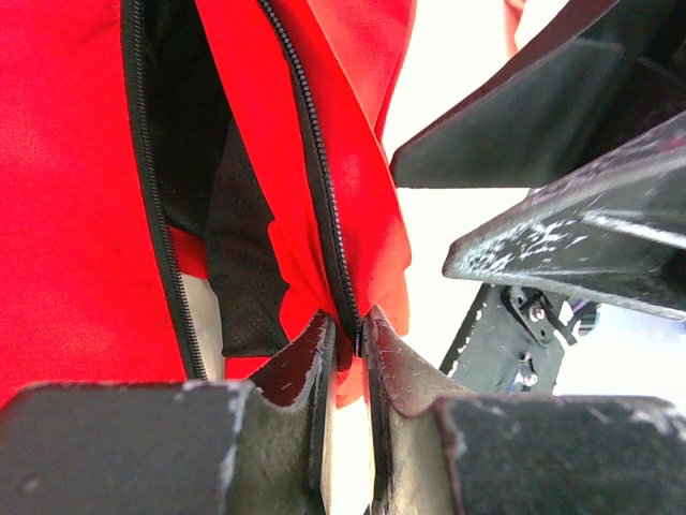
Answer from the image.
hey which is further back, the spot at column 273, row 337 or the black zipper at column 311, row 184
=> spot at column 273, row 337
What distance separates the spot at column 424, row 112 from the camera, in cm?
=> 31.6
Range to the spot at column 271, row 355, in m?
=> 0.185
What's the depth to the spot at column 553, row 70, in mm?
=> 125
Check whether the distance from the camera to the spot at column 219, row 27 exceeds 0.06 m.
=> Yes.
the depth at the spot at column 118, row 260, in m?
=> 0.173
